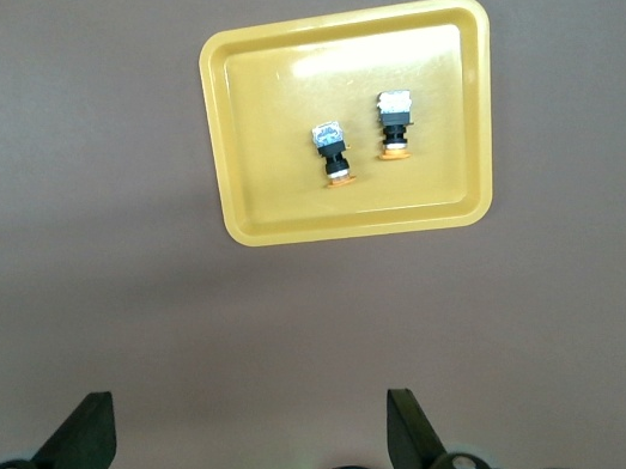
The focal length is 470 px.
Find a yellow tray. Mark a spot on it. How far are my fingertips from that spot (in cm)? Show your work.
Where the fingertips would meet: pixel (251, 399), depth: about 16.4 cm
Yellow tray: pixel (277, 79), depth: about 57.6 cm
Forward = object depth - fingertip depth = 57.6 - 16.4 = 41.2 cm
Right of the fingertips: about 0.5 cm
Down from the fingertips: about -24.8 cm
Distance = sqrt(forward^2 + right^2 + down^2) = sqrt(41.2^2 + 0.5^2 + (-24.8)^2) = 48.1 cm
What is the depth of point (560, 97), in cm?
54.8
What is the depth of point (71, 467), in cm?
11.9
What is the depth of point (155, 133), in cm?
60.8
